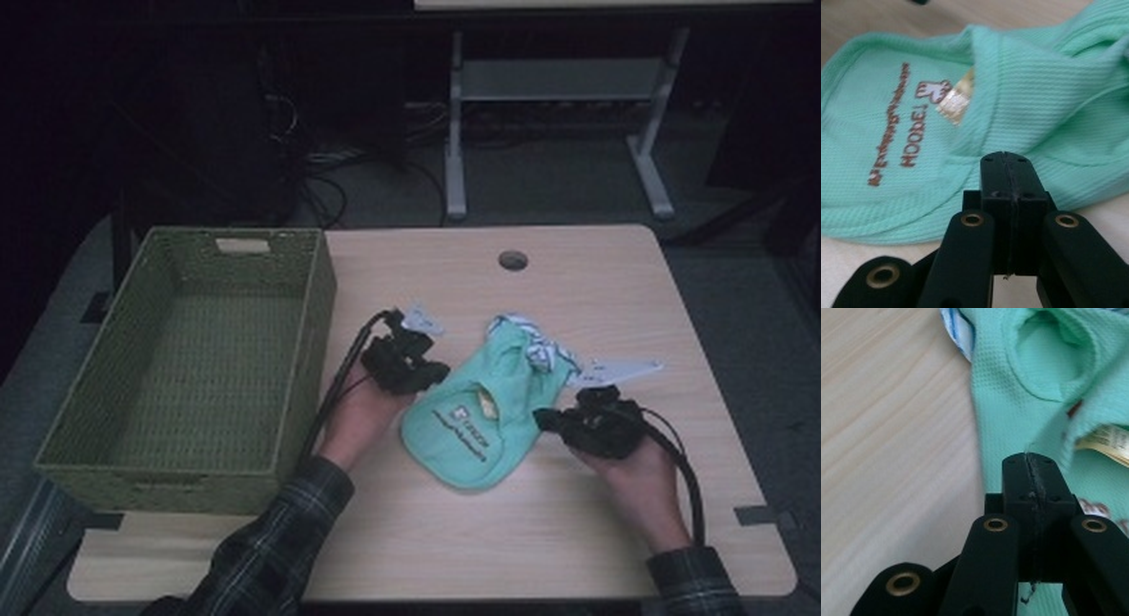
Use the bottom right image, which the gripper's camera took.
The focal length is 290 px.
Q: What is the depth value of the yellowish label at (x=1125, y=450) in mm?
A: The depth is 138 millimetres.
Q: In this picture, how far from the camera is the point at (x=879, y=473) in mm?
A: Depth: 163 millimetres.
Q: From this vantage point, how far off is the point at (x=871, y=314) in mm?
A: 215 millimetres.
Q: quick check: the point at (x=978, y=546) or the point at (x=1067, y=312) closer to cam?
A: I'd say the point at (x=978, y=546).
